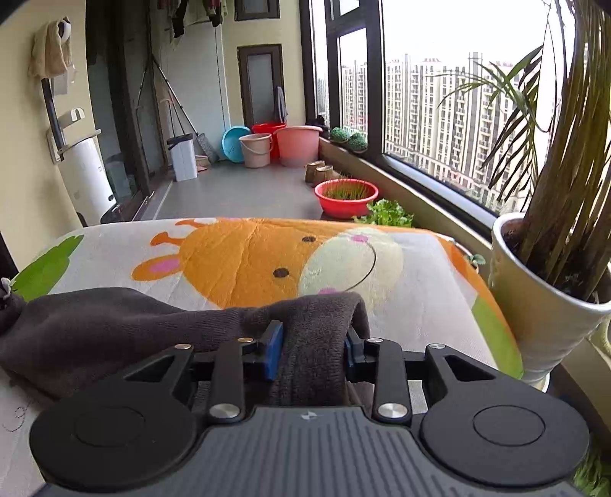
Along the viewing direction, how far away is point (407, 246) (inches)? About 10.7 in.
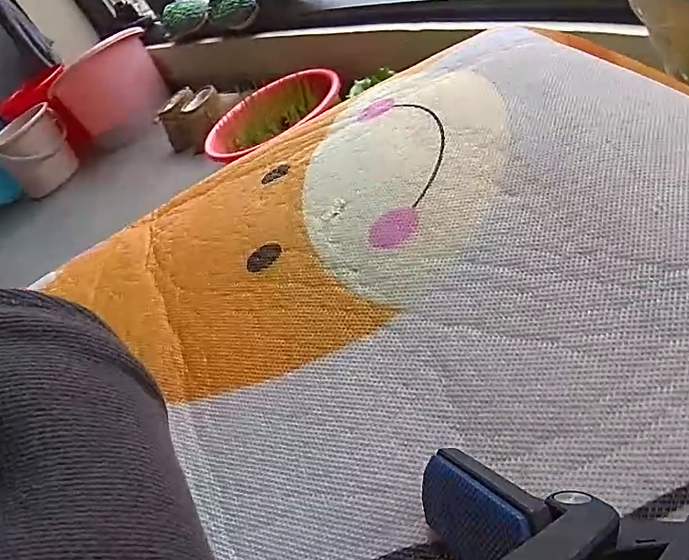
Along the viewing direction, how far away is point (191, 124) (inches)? About 68.7 in.
